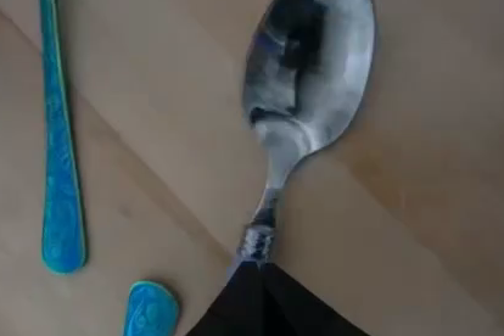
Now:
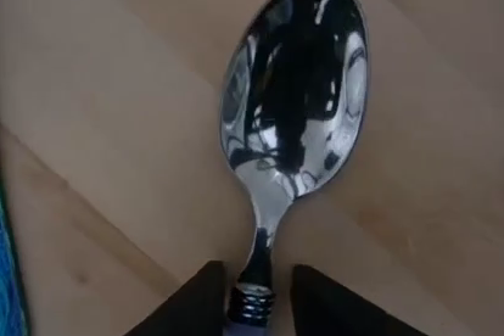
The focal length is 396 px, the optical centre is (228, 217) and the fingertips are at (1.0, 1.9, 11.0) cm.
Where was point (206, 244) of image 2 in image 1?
[227, 190]
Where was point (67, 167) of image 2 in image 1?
[122, 123]
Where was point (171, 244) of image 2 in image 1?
[199, 187]
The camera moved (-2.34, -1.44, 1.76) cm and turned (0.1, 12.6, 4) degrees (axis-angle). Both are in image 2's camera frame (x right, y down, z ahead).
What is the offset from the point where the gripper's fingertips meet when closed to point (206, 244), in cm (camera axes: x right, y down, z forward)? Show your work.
Same point in image 1: (227, 190)
Lens distortion: small
With the camera's turn undone = (227, 190) rotated by (-0.1, -12.6, -4) degrees = (137, 193)
Parallax in x = 137 - 206 = -69 px
Pixels from centre = 137 - 228 = -91 px
Depth = (focal length * move right - pixels from centre * move ahead) / parallax = (396 * (-2.34) - (-91) * 1.76) / (-69) = (-926.64 - (-160.16)) / (-69) = -766.48 / (-69) = 11.1 cm
Right of the camera = (x - centre x) * depth / focal length = (206 - 228) * 11.1 / 396 = -0.6 cm
Down from the camera = (y - centre y) * depth / focal length = (244 - 217) * 11.1 / 396 = 0.8 cm
From the fingertips = (right, down, depth) - fingertips = (-0.6, 0.8, 11.1) - (1.0, 1.9, 11.0) = (-1.6, -1.1, 0.1) cm
If I closed now, would that point be between the fingertips? maybe
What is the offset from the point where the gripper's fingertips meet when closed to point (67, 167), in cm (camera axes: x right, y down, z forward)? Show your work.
Same point in image 1: (122, 123)
Lens distortion: small
With the camera's turn undone = (122, 123) rotated by (-0.1, -12.6, -4) degrees = (14, 127)
Parallax in x = 14 - 67 = -53 px
Pixels from centre = 14 - 228 = -214 px
Depth = (focal length * move right - pixels from centre * move ahead) / parallax = (396 * (-2.34) - (-214) * 1.76) / (-53) = (-926.64 - (-376.64)) / (-53) = -550 / (-53) = 10.4 cm
Right of the camera = (x - centre x) * depth / focal length = (67 - 228) * 10.4 / 396 = -4.2 cm
Down from the camera = (y - centre y) * depth / focal length = (167 - 217) * 10.4 / 396 = -1.3 cm
From the fingertips = (right, down, depth) - fingertips = (-4.2, -1.3, 10.4) - (1.0, 1.9, 11.0) = (-5.2, -3.2, -0.6) cm
If I closed now, would that point be between the fingertips? no
